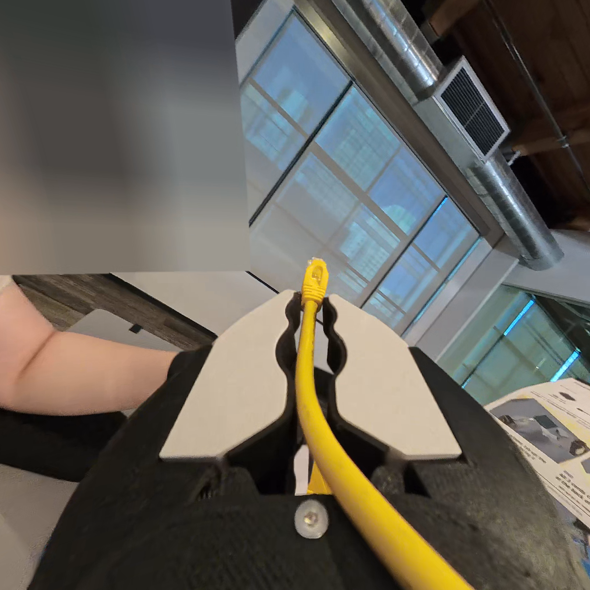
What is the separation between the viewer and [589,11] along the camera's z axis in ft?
5.945

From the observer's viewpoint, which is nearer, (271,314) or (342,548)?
(342,548)

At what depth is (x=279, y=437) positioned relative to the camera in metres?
0.069

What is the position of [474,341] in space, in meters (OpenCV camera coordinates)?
(2.174, 0.563, 3.350)

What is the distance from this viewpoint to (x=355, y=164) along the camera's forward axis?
3.049 m

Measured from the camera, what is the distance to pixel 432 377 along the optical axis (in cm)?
7.9

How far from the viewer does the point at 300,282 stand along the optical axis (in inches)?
126.35

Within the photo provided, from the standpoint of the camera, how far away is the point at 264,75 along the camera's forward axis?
2714mm

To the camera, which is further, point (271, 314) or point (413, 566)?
point (271, 314)

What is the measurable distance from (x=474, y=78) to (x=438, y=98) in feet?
1.016

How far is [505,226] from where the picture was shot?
9.273ft

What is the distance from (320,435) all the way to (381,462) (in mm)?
15

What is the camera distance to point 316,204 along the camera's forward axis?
3063 millimetres

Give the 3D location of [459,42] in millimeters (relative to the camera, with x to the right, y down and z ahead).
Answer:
(1401, -2102, 2511)

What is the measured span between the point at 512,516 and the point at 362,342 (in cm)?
5.5

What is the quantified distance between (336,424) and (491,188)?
3.211m

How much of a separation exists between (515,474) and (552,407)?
569 mm

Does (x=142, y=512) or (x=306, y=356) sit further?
(x=306, y=356)

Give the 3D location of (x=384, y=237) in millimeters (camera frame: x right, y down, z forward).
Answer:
(1038, -639, 3301)

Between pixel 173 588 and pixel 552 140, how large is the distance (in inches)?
130.67

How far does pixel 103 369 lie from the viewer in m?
0.388
